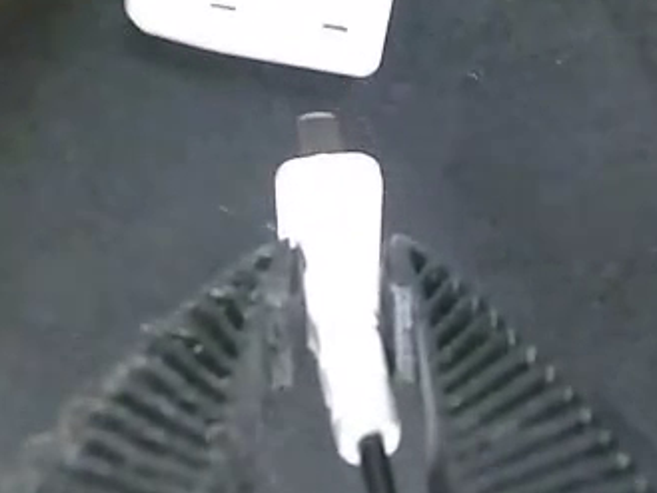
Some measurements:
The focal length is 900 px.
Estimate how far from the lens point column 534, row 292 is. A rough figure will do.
0.22 m, roughly.
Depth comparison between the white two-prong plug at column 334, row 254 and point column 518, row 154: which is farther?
My answer is point column 518, row 154.
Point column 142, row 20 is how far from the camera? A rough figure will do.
Estimated at 0.18 m.
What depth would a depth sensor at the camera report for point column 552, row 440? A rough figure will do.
Estimated at 0.09 m.
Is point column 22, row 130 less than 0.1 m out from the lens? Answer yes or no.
no
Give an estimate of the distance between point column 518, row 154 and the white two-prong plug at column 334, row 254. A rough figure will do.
Approximately 0.09 m.
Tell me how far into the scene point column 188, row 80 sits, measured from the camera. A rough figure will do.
The depth is 0.20 m.
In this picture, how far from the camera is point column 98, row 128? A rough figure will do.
Point column 98, row 128 sits about 0.20 m away.
